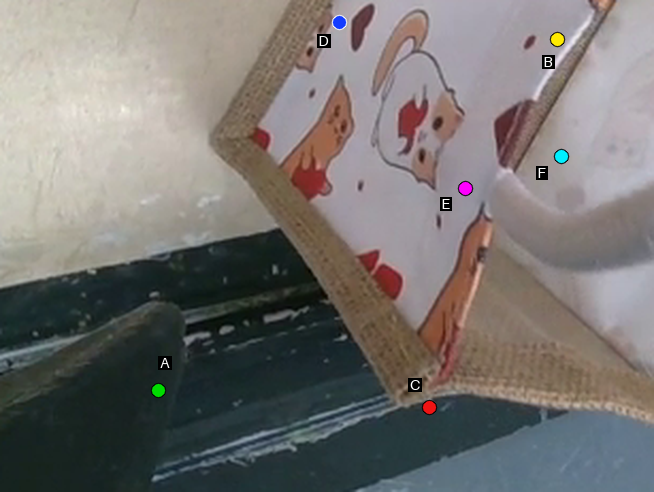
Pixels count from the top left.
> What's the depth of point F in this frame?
Relative to the camera, point F sits at a depth of 34.1 centimetres.
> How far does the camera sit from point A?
The estimated depth of point A from the camera is 14.7 centimetres.
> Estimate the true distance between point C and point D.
The real-world distance between point C and point D is approximately 21.1 centimetres.
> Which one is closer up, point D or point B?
Of the two, point D and point B, the one nearest the camera is point B.
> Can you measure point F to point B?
From point F to point B it is 18.5 centimetres.
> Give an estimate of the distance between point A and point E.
Straight-line distance, point A to point E: 7.8 centimetres.
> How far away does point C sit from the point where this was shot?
The range from the camera to point C is 40.7 centimetres.
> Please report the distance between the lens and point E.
The depth of point E is 18.4 centimetres.
